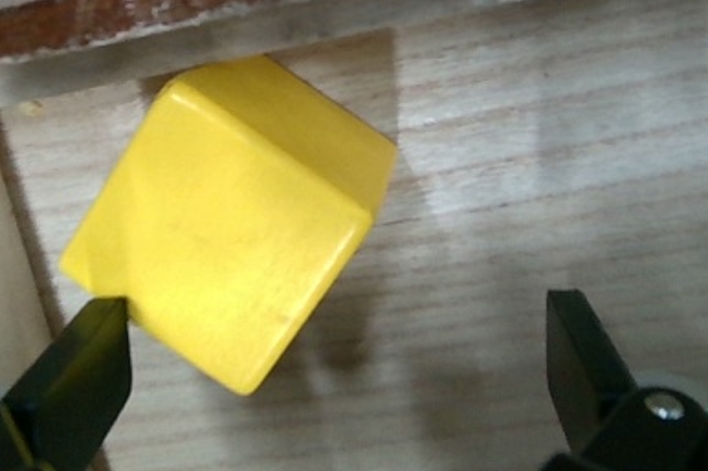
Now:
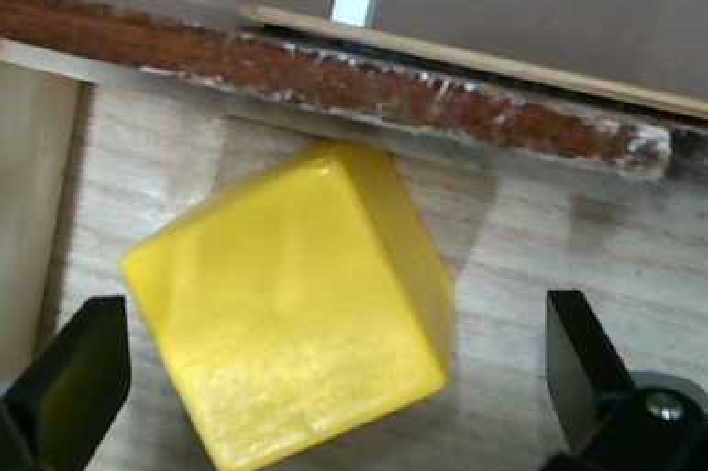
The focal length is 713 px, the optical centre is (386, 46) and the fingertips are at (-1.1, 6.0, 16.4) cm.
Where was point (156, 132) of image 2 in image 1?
[74, 141]
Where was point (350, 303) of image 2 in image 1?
[253, 197]
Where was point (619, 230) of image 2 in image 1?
[511, 43]
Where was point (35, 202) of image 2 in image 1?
out of view
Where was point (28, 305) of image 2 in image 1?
[35, 339]
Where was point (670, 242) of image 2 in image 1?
[562, 34]
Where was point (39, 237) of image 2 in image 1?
[14, 275]
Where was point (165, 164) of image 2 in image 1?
[95, 165]
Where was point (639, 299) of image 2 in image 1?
[557, 98]
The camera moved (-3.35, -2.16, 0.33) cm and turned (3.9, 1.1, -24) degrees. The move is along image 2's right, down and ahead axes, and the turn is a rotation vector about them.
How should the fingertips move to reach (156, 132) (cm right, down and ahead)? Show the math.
Same point in image 1: (74, 141)
Lens distortion: small
Without the rotation = (74, 141) rotated by (-3.9, -1.1, 24) degrees = (34, 50)
Shift in x = 34 - 156 = -122 px
Pixels from centre = 34 - 386 = -352 px
Depth = (focal length × move right - pixels from centre × move ahead) / shift = (713 × (-3.35) - (-352) × 0.33) / (-122) = (-2388.55 - (-116.16)) / (-122) = -2272.39 / (-122) = 18.6 cm
Right of the camera = (x - centre x) × depth / focal length = (156 - 386) × 18.6 / 713 = -6.0 cm
Down from the camera = (y - centre y) × depth / focal length = (132 - 46) × 18.6 / 713 = 2.2 cm
Offset = (right, down, depth) - fingertips = (-6.0, 2.2, 18.6) - (-1.1, 6.0, 16.4) = (-4.9, -3.8, 2.2) cm
Between the fingers? no
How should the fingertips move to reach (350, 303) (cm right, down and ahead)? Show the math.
Same point in image 1: (253, 197)
Lens distortion: small
Without the rotation = (253, 197) rotated by (-3.9, -1.1, 24) degrees = (176, 176)
Shift in x = 176 - 350 = -174 px
Pixels from centre = 176 - 386 = -210 px
Depth = (focal length × move right - pixels from centre × move ahead) / shift = (713 × (-3.35) - (-210) × 0.33) / (-174) = (-2388.55 - (-69.3)) / (-174) = -2319.25 / (-174) = 13.3 cm
Right of the camera = (x - centre x) × depth / focal length = (350 - 386) × 13.3 / 713 = -0.7 cm
Down from the camera = (y - centre y) × depth / focal length = (303 - 46) × 13.3 / 713 = 4.8 cm
Offset = (right, down, depth) - fingertips = (-0.7, 4.8, 13.3) - (-1.1, 6.0, 16.4) = (0.4, -1.2, -3.1) cm
Between the fingers? maybe
